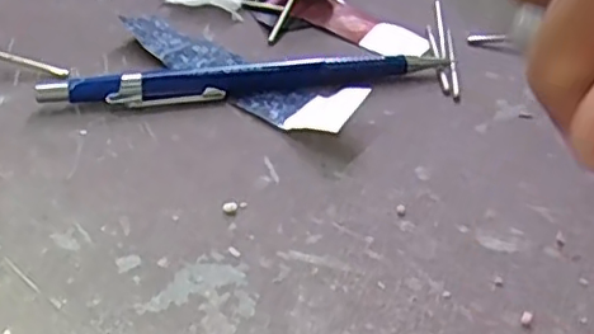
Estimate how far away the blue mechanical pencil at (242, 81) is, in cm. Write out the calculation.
Edge pixels: (35, 97), (448, 65)
Actual size parallel to the image plane ~ 13.6 cm
Size in pixels = sqrt((448 - 35)**2 + (97 - 65)**2) = 414 px
Focal length ~ 750 px
Distance = focal length * actual size / size in pixels = 750 * 13.6 / 414 = 24.6 cm
